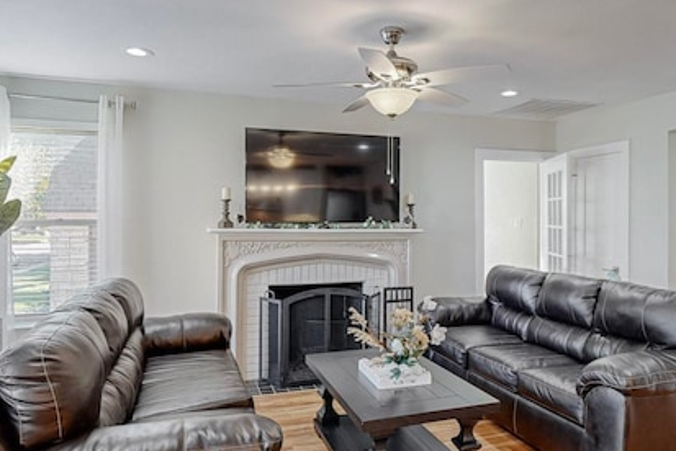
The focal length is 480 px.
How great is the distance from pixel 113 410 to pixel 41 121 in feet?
9.17

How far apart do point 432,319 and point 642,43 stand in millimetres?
2355

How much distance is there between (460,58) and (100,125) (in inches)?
110

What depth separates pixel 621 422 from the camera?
2.39 m

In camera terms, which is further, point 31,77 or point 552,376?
point 31,77

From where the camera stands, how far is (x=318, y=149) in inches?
178

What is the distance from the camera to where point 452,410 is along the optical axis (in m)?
2.32

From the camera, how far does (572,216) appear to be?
531 centimetres

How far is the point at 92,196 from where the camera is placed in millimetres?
3879

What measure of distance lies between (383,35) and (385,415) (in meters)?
2.10

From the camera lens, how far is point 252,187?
433 cm

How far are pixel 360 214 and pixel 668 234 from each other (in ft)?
8.90

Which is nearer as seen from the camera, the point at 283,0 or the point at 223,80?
the point at 283,0

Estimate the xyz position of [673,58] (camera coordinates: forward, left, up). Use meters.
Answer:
(3.53, -2.28, 1.15)

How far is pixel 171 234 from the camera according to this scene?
13.6 feet

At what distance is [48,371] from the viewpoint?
150cm

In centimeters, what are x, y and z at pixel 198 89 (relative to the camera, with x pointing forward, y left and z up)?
(414, 121, 118)

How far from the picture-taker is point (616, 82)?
162 inches

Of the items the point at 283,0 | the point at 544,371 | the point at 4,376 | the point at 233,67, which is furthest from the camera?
the point at 233,67

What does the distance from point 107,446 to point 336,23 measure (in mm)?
2384

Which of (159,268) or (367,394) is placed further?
(159,268)

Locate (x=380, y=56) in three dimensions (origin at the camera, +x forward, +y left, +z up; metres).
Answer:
(2.52, -0.21, 0.86)

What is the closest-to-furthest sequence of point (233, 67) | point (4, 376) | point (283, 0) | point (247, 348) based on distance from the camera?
point (4, 376)
point (283, 0)
point (233, 67)
point (247, 348)
